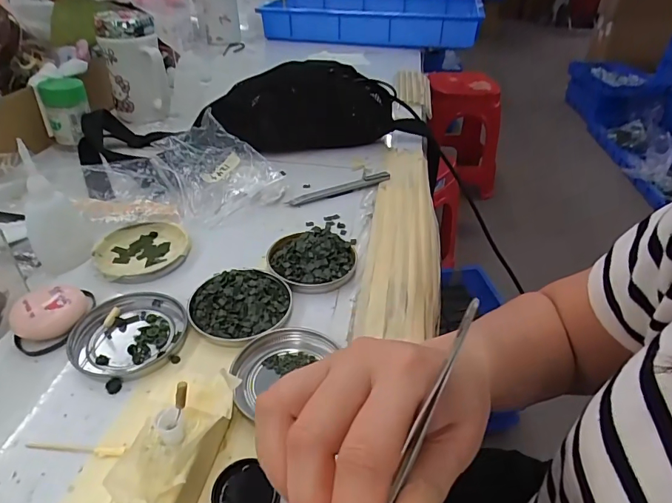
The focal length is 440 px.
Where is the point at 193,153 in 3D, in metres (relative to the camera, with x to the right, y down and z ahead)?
(-0.162, -0.112, 0.501)

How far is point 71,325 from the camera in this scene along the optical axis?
12.61 inches

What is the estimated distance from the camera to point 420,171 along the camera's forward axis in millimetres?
563

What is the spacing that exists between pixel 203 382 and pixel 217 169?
0.946 ft

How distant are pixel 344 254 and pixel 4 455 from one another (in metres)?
0.273

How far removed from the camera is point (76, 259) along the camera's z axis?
1.255ft

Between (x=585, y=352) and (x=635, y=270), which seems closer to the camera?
(x=635, y=270)

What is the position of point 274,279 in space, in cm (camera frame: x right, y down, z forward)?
(-5.1, 2.4, 37.2)

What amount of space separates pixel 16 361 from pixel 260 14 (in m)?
1.030

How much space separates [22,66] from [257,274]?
431 mm

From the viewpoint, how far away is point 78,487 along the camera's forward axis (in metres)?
0.242

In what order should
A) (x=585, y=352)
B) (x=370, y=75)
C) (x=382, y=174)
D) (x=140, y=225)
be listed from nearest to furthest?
(x=585, y=352), (x=140, y=225), (x=382, y=174), (x=370, y=75)

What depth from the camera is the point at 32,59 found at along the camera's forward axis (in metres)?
0.541

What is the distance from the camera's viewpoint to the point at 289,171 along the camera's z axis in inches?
21.30

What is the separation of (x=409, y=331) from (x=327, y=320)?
0.064 meters

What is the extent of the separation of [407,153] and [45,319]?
448 mm

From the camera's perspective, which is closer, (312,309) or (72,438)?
(72,438)

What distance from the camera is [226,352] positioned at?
32.1 cm

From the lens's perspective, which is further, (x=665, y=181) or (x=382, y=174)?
(x=665, y=181)

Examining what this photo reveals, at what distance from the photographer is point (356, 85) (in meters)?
0.593

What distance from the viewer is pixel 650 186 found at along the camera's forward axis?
2.036 metres

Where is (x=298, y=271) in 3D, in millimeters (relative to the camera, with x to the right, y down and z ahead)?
(-32, 17, 380)

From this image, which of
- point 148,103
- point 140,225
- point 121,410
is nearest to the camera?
point 121,410
